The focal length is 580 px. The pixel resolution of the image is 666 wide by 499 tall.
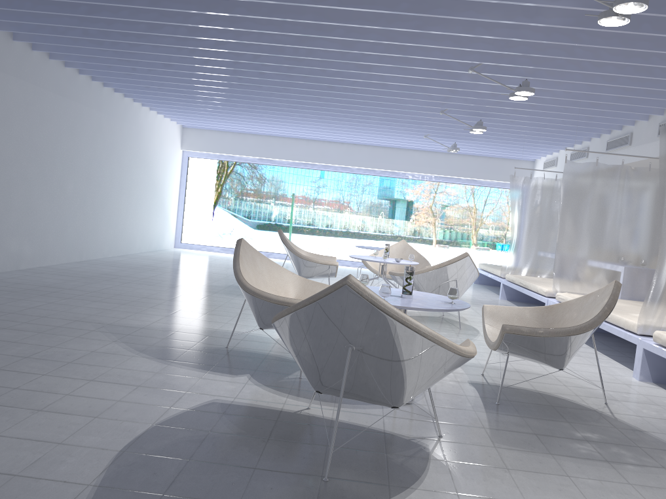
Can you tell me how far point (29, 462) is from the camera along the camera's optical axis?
2025 millimetres

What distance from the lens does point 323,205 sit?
13373mm

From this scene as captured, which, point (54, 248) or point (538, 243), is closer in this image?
point (54, 248)

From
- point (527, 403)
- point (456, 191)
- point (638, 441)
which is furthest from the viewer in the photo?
point (456, 191)

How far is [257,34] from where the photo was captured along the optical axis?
5.23 m

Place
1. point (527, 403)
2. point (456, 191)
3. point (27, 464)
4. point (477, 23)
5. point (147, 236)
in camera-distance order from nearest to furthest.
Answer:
point (27, 464)
point (527, 403)
point (477, 23)
point (147, 236)
point (456, 191)

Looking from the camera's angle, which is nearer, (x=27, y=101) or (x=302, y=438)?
(x=302, y=438)

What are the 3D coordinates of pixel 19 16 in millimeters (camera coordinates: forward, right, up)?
(5343, -2878, 2150)

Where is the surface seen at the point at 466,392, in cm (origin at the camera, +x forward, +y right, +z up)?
(347, 80, -86)

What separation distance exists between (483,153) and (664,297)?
7113 mm

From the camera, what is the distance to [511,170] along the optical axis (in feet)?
37.2

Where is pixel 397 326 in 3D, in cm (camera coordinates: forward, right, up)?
(213, 24, -28)

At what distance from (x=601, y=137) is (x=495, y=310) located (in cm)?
528

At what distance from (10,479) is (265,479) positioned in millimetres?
833

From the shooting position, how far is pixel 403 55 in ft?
17.0

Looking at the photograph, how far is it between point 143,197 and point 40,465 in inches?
334

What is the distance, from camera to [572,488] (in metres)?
2.28

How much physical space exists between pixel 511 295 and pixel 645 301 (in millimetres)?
4338

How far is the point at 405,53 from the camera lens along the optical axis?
16.9 feet

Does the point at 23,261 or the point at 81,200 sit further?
the point at 81,200

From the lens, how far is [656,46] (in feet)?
14.3

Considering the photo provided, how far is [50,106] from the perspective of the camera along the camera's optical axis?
6.90 metres

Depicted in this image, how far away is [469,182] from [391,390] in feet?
31.9
